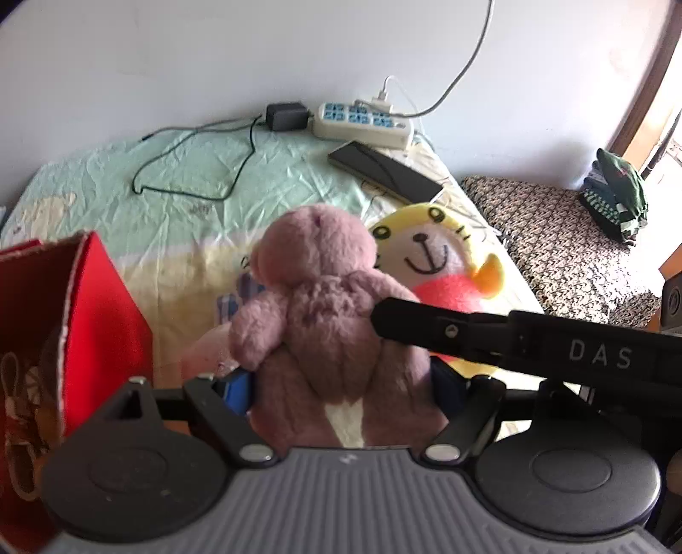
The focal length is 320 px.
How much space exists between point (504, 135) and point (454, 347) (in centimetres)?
80.8

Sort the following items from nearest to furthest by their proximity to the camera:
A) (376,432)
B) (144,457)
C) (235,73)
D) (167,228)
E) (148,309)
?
(144,457) < (376,432) < (148,309) < (167,228) < (235,73)

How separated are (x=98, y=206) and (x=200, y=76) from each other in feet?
0.877

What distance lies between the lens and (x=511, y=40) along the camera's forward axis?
0.475m

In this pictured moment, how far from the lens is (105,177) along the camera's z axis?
1.176 feet

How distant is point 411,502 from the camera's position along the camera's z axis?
0.046 meters

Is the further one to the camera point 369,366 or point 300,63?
point 300,63

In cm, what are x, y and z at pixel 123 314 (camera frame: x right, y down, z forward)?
(-16.3, 2.3, 18.4)

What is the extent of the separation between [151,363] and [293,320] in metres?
0.187

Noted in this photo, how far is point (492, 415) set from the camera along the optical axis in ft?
0.246

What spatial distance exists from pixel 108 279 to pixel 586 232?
1.005 m

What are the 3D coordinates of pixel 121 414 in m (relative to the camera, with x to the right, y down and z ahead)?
(-0.068, 0.039, 0.070)

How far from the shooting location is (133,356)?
0.187 metres

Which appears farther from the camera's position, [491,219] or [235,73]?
[491,219]

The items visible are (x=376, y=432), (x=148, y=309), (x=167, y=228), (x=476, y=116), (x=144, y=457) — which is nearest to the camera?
(x=144, y=457)

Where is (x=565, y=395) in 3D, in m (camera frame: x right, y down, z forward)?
(0.066, 0.035, 0.078)

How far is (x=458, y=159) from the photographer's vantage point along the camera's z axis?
0.726 meters

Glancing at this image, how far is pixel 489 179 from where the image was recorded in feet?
2.445

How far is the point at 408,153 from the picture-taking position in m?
0.494

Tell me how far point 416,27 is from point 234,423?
63.5 centimetres

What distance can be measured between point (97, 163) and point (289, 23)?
1.288ft

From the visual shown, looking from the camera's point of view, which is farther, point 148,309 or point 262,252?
point 148,309

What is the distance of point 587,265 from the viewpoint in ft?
2.047
